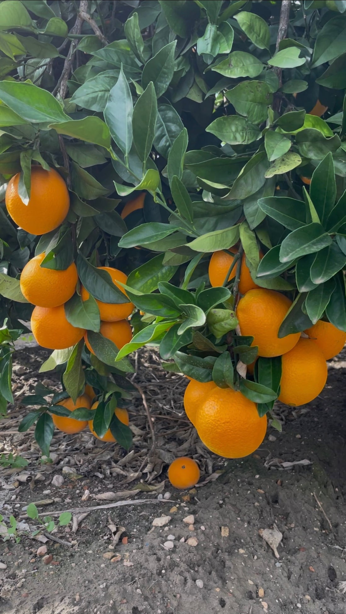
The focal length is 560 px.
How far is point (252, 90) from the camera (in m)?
0.64
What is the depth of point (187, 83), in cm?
77.5
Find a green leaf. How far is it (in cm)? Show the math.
Position in the image: (119, 113)
Opposite edges: (121, 66), (124, 155)
Apparent span = sqrt((124 - 121)^2 + (155 - 66)^2) = 89 px
Real span ≈ 9.1 cm
Depth = focal length * real span / apparent span = 560 * 9.1 / 89 = 57.3 cm
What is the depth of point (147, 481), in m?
1.09
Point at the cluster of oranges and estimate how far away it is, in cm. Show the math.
Position in the image: (61, 285)
Opposite edges: (31, 169), (105, 440)
Apparent span = sqrt((105 - 31)^2 + (440 - 169)^2) = 281 px
Real span ≈ 36.4 cm
Depth = focal length * real span / apparent span = 560 * 36.4 / 281 = 72.5 cm
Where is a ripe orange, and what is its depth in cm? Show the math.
Position in the image: (230, 424)
Opposite edges: (206, 398), (255, 449)
Apparent span = sqrt((255 - 206)^2 + (449 - 398)^2) = 71 px
Real span ≈ 7.8 cm
Depth = focal length * real span / apparent span = 560 * 7.8 / 71 = 61.5 cm
